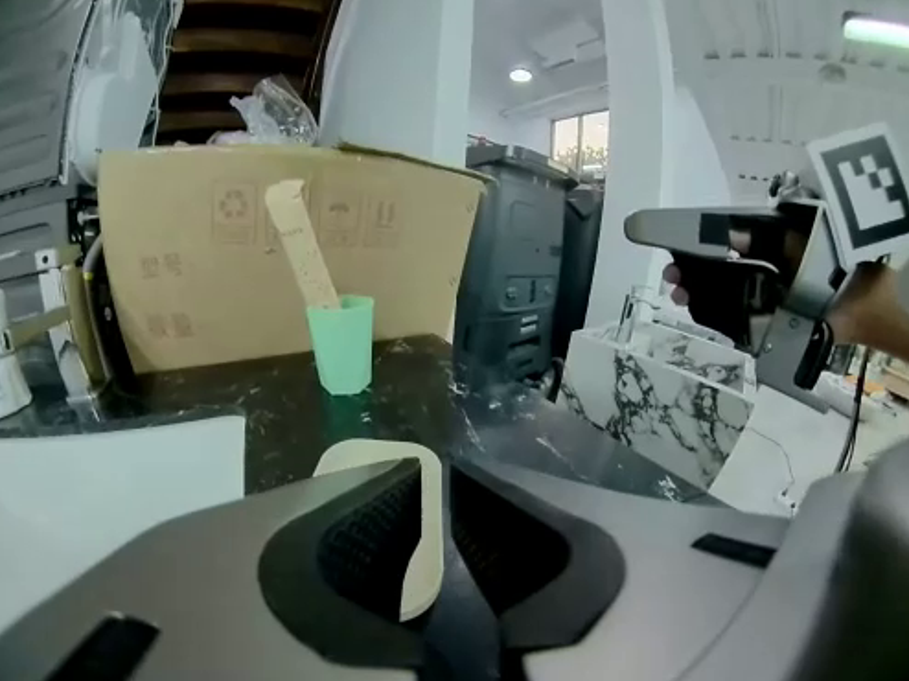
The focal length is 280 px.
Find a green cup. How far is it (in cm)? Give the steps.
Position in the image: (343, 334)
Edge pixels: (313, 345), (370, 345)
Apparent span = 370 - 313 = 57 px
Physical span ≈ 5.6 cm
Depth = focal length × physical span / apparent span = 280 × 5.6 / 57 = 27.5 cm
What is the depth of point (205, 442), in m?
0.190
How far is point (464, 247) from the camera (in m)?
0.448
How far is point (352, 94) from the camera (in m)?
1.066
